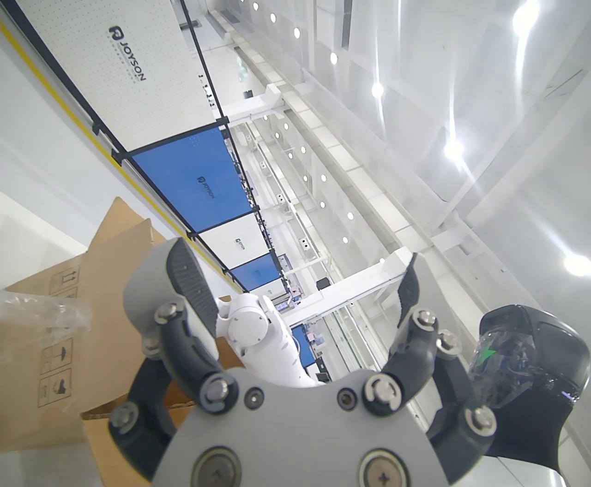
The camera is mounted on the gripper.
- I'd like the distance from the camera to the spot at pixel [218, 237]. Measure in inches.
= 142.2
- How far does the spot at pixel [110, 215] lie from the point of view of this shot, in inches?
= 14.6
- What distance is the spot at pixel [238, 329] from the camera at, in inches?
= 15.7
- ok so the spot at pixel [191, 120] and the spot at pixel [144, 222], which one is further away from the camera in this shot
= spot at pixel [191, 120]
- Is the spot at pixel [66, 397] nearer to the camera than the spot at pixel [132, 155], or the other way round?
= spot at pixel [66, 397]
- Please give distance of the spot at pixel [132, 155] from the spot at pixel [66, 397]. Measure in inches.
= 102.3
- Taking depth into account, what's the distance between the spot at pixel [218, 237] and the spot at pixel [110, 215], in inches?
= 133.7
